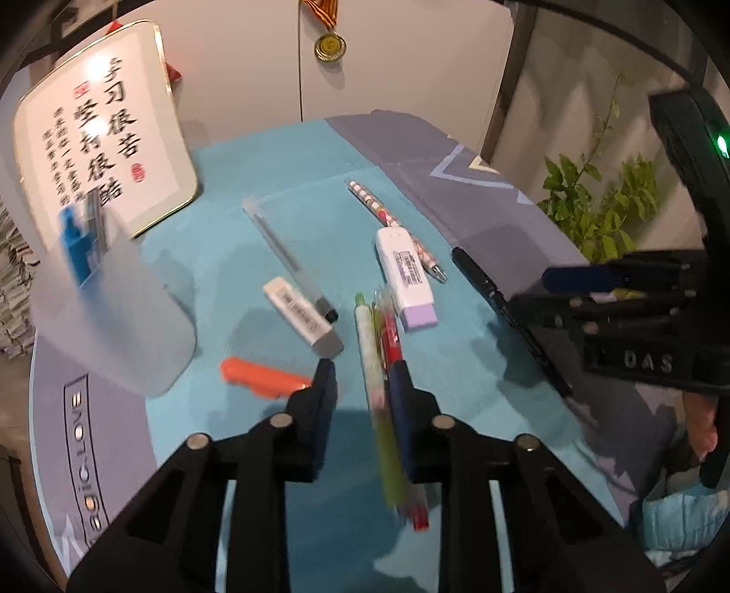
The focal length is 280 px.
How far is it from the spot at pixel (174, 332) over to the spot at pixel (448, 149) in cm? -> 36.3 centimeters
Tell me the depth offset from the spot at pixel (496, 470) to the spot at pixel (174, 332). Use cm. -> 7.0 centimeters
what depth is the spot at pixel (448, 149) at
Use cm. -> 32.3 centimeters
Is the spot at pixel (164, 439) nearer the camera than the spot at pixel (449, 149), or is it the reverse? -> the spot at pixel (164, 439)
